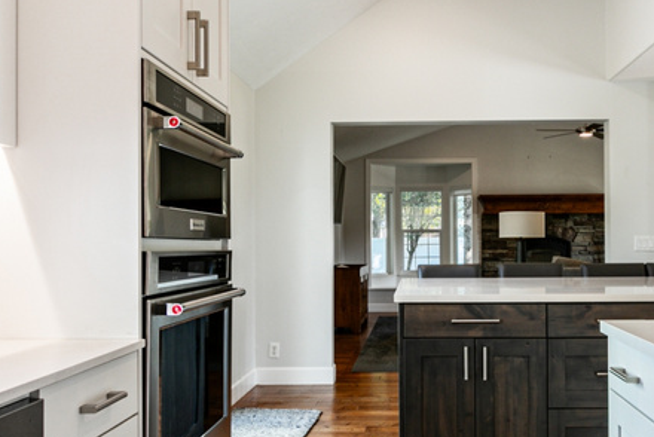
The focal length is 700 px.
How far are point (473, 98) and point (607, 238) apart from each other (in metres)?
1.41

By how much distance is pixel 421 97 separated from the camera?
5.00 m

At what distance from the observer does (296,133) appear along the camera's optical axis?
512 centimetres

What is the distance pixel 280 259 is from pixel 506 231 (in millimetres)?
4213

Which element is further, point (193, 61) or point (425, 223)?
point (425, 223)

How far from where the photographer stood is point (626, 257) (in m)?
4.75

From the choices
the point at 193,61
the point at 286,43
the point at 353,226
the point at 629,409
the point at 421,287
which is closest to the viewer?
the point at 629,409

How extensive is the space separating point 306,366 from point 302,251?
83 centimetres

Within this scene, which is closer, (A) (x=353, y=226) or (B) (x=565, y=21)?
(B) (x=565, y=21)

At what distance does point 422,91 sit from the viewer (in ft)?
16.4

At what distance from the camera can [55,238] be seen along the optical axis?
5.51ft

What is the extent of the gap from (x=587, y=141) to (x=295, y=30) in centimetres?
555

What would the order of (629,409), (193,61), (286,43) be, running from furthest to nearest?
1. (286,43)
2. (193,61)
3. (629,409)

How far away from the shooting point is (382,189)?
9680 millimetres

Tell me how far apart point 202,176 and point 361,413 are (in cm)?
251

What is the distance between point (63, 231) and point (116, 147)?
0.75 feet

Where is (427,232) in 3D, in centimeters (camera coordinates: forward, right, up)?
(958, 144, -21)

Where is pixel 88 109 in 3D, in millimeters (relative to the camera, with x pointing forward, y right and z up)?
(1685, -529, 244)

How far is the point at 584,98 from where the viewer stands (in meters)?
4.84

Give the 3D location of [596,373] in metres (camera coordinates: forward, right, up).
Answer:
(2.59, 1.07, -0.61)

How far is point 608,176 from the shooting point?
15.8 feet

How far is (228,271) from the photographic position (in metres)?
2.29
